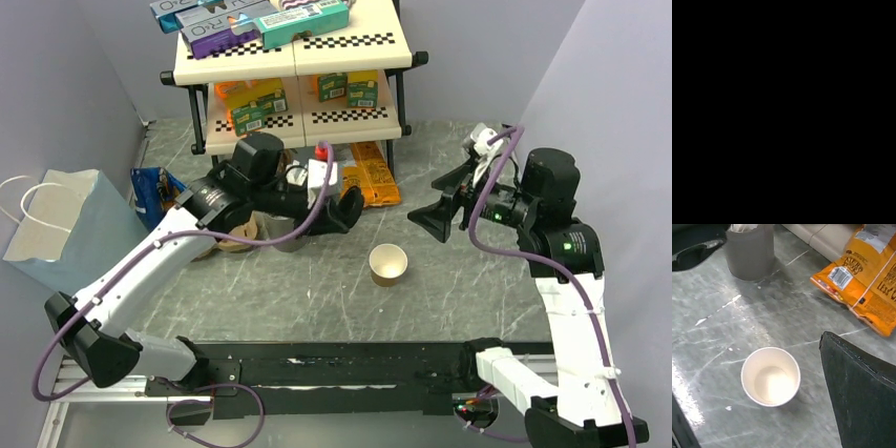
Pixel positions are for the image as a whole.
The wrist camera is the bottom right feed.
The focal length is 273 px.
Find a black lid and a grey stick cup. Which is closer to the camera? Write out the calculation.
Black lid: pixel (681, 243), depth: about 22.0 cm
Grey stick cup: pixel (750, 251), depth: about 49.5 cm
Comparison: 22.0 < 49.5
Answer: black lid
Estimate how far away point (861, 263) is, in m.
0.49
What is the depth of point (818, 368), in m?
0.49
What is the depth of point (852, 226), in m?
0.58
